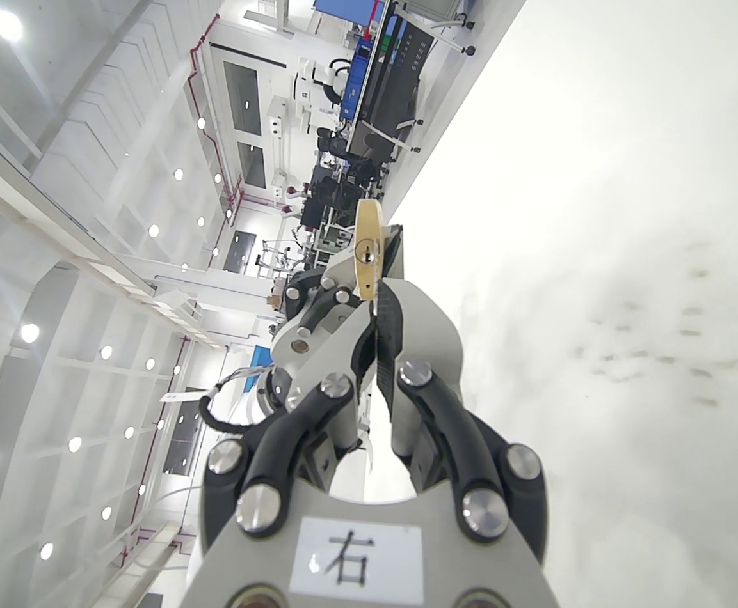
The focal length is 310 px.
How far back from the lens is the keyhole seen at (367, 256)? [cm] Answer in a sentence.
It's about 14.3 cm away.
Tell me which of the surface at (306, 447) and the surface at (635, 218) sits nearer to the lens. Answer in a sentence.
The surface at (306, 447) is closest.
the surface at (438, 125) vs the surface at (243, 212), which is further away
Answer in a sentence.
The surface at (243, 212) sits farther back.
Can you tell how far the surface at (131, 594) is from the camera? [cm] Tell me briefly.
428.4 cm, roughly.
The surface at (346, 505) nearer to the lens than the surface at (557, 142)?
yes
